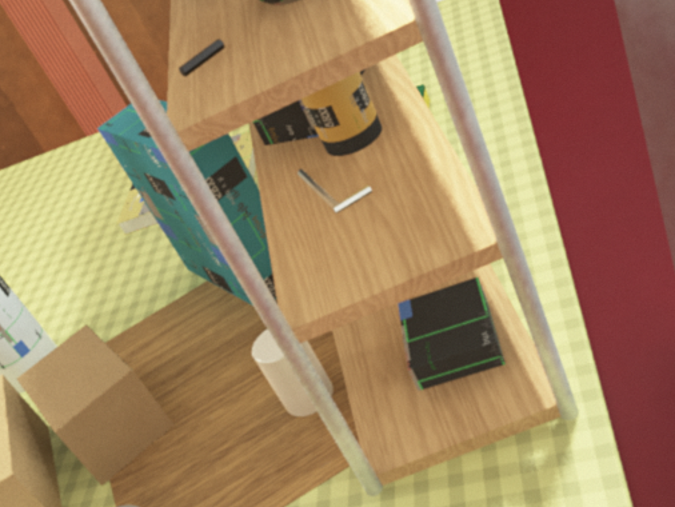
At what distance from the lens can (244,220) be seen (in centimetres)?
88.3

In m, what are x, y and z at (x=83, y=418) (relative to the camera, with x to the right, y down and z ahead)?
(-0.233, 0.151, 0.775)

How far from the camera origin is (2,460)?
2.467ft

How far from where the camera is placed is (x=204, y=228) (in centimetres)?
88.5

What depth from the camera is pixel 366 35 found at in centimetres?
49.3

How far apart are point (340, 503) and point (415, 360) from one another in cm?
13.1

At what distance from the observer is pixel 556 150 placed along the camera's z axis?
2.545 metres

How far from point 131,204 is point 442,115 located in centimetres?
45.3

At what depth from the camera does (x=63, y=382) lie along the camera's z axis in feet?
2.688

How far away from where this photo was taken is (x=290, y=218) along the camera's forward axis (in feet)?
2.294

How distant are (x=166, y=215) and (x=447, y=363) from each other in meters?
0.404

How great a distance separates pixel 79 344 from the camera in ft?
2.824

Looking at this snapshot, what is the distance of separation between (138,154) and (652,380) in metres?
1.280

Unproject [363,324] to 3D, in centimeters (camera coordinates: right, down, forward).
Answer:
(2.5, 6.8, 82.1)

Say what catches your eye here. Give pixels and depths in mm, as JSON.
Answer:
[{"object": "box", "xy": [448, 334], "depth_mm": 724}, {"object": "hex key", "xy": [330, 198], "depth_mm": 687}]
